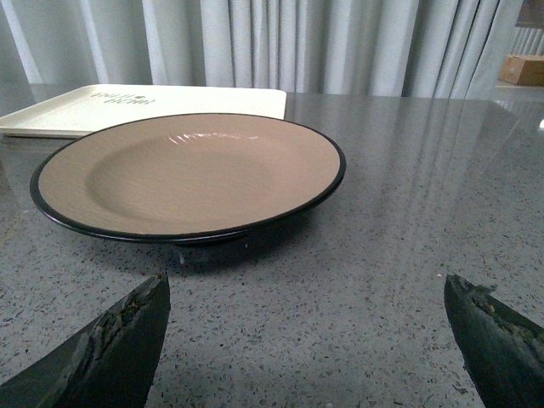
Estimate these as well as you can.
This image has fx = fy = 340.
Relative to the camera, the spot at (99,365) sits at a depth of 6.6 centimetres.
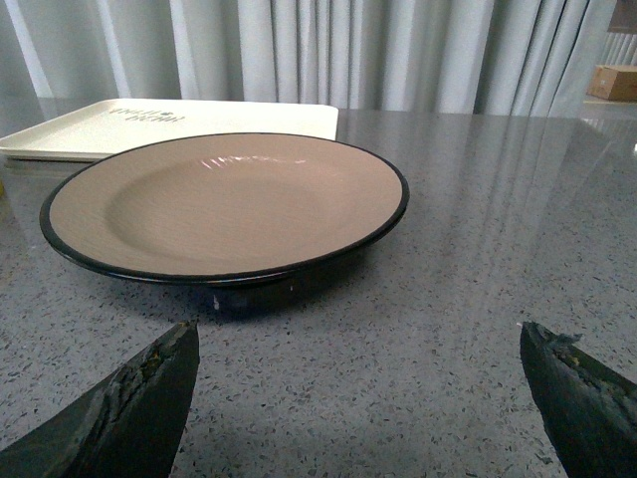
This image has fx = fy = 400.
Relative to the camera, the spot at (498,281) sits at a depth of 25.0 centimetres.
